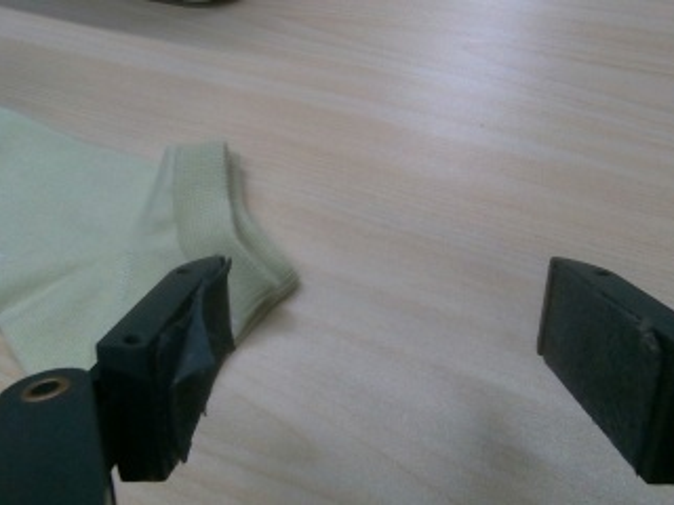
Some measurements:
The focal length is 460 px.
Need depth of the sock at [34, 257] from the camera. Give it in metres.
I'd estimate 0.167 metres.
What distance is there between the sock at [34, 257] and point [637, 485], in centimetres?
About 20.0 centimetres apart.
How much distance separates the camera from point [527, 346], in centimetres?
13.3 centimetres, roughly.
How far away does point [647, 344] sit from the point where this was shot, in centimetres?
Depth: 6.8 centimetres.
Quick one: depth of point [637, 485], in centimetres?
Roughly 11.1 centimetres.
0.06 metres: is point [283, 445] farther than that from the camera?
yes
